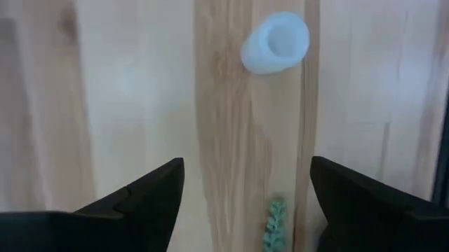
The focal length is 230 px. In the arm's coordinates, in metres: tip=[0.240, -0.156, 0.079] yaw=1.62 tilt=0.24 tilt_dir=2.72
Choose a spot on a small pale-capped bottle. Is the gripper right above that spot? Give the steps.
Small pale-capped bottle: at (276, 43)
Where the gripper would land: (227, 136)
Error right in the image ≈ 0.020 m
Error up in the image ≈ 0.064 m
Image right, in the arm's axes = (cos(yaw), sin(yaw)) = (cos(1.62), sin(1.62)) = (-0.049, 0.999)
Image up, in the arm's axes = (-sin(yaw), cos(yaw)) = (-0.999, -0.049)
Move = error right · image right + error up · image up = 0.020 · (-0.049, 0.999) + 0.064 · (-0.999, -0.049) = (-0.065, 0.017) m
Target = tip + move = (0.240, -0.156) + (-0.065, 0.017) = (0.175, -0.139) m
Distance to move = √((-0.065)² + 0.017²) = 0.067 m
Lined up (within 0.02 m)? 0.067 ≥ 0.02, so no
